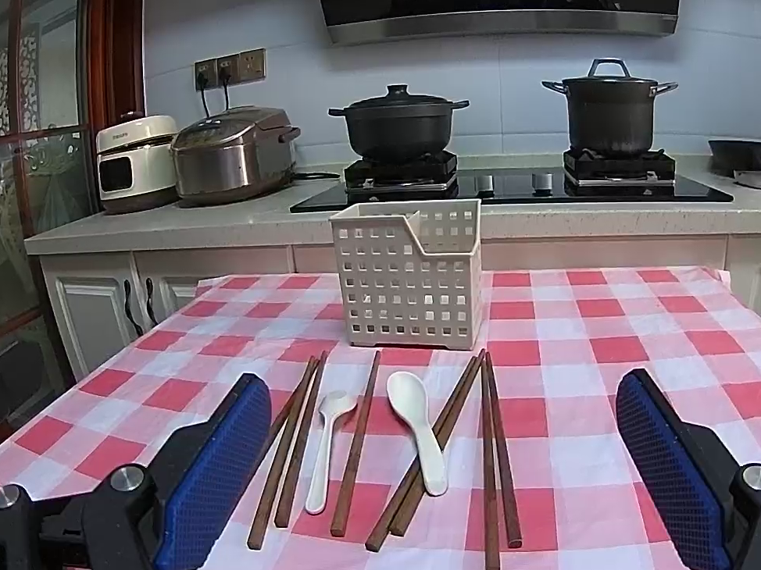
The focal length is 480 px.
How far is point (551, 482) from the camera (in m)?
0.301
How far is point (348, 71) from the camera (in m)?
1.264
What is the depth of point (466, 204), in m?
0.535
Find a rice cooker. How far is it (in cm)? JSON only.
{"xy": [135, 149], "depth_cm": 101.9}
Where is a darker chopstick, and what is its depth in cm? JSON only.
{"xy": [365, 406], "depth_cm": 40.5}
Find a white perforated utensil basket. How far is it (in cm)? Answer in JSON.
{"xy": [409, 258], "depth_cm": 48.4}
